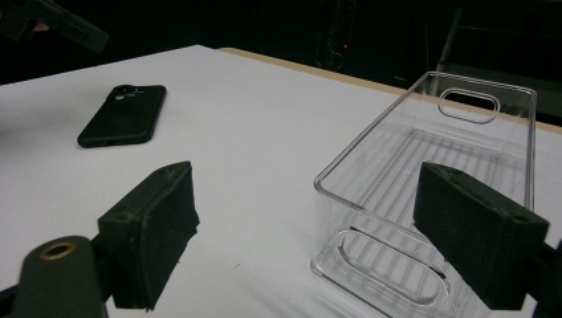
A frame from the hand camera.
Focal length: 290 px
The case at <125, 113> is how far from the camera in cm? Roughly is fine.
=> 37 cm
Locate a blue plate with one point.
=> can't see any blue plate
